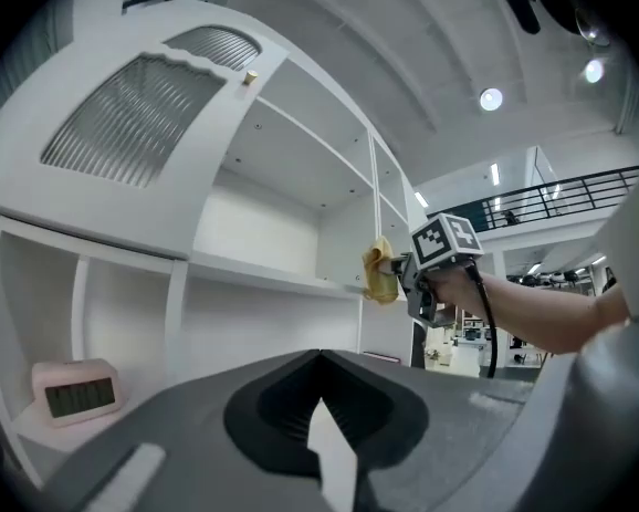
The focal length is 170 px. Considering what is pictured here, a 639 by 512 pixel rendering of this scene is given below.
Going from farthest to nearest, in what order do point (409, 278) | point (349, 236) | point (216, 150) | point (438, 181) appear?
point (438, 181), point (349, 236), point (409, 278), point (216, 150)

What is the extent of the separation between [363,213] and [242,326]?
1.561 ft

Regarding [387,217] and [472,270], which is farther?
[387,217]

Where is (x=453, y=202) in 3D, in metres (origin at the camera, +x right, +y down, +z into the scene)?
(3.233, -1.328, 3.339)

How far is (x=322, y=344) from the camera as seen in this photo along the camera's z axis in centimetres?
57.5

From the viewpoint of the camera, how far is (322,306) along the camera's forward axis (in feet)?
1.99

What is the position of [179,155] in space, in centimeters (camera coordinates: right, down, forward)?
(-15.9, -11.8, 14.3)

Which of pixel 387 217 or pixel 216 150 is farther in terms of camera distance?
pixel 387 217

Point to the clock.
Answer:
[77, 390]

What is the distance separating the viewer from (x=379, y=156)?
67.1 centimetres

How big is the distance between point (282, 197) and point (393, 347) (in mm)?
710

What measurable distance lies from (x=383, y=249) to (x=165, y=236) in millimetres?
357

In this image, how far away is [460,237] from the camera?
18.9 cm

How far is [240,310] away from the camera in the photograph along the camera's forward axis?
16.26 inches

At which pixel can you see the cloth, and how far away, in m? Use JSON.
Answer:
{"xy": [378, 272], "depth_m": 0.358}

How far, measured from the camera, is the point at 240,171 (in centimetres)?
43.7

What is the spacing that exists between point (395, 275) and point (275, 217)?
38.7 centimetres

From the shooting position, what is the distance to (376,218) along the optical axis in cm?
45.9

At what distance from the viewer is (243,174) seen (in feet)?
1.47
